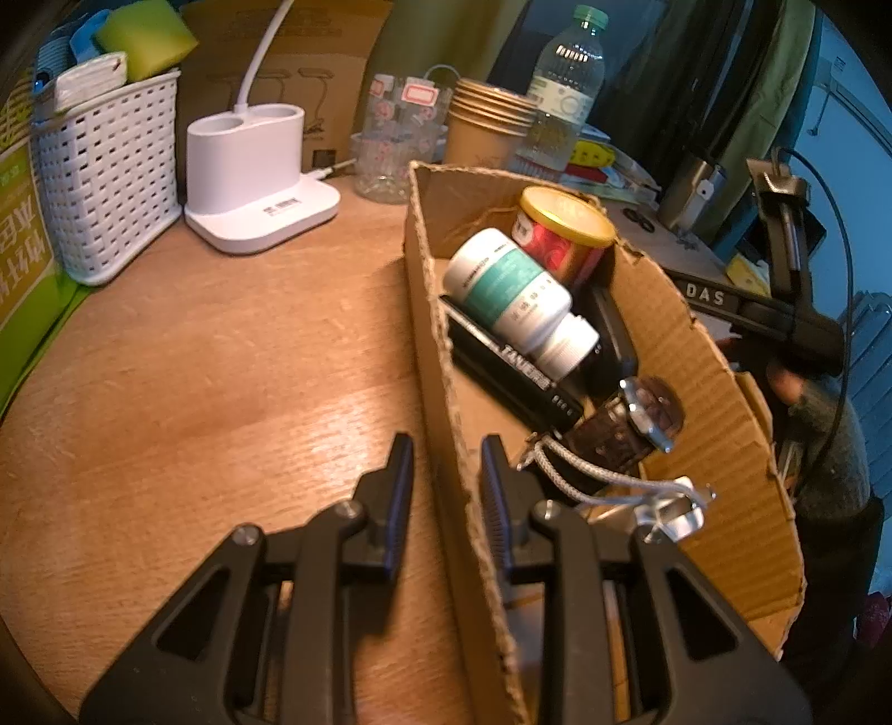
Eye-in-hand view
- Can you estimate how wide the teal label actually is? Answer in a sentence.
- A gripper closing on the teal label needs an opening of about 0.018 meters.
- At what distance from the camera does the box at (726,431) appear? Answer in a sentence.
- The estimated depth of the box at (726,431) from the camera is 0.106 meters.
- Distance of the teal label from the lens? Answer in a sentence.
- Relative to the camera, the teal label sits at a depth of 0.147 meters.
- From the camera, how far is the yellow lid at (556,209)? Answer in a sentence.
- The range from the camera to the yellow lid at (556,209) is 0.159 meters.
